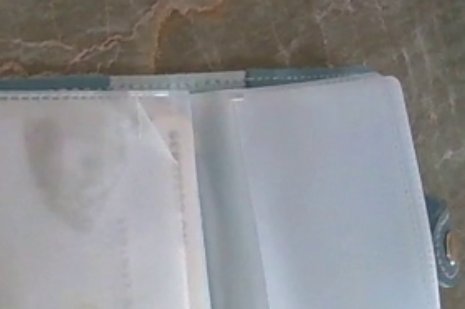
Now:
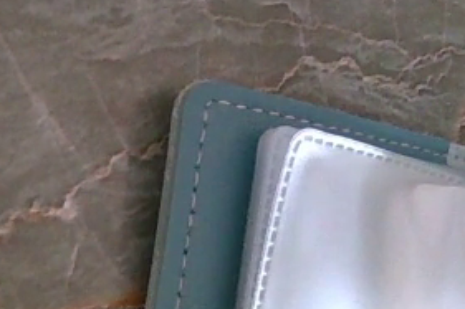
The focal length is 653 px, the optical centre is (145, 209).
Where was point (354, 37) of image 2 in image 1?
[15, 43]
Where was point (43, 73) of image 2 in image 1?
out of view
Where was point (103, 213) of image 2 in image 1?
out of view
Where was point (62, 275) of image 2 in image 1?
out of view
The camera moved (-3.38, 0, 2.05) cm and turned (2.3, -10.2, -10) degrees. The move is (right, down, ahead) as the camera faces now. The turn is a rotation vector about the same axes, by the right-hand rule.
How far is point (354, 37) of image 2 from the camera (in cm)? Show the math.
In image 1: (15, 43)
Lens distortion: small
With the camera's turn undone = (15, 43) rotated by (-2.3, 10.2, 10) degrees = (161, 63)
Parallax in x = 161 − 354 = -193 px
Pixels from centre = 161 − 145 = 16 px
Depth = (focal length × move right − pixels from centre × move ahead) / parallax = (653 × (-3.38) − 16 × 2.05) / (-193) = (-2207.14 − 32.8) / (-193) = -2239.94 / (-193) = 11.6 cm
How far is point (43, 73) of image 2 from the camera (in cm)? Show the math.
In image 1: out of view, so can't triangulate
Depth by eye ≈ 8.6 cm
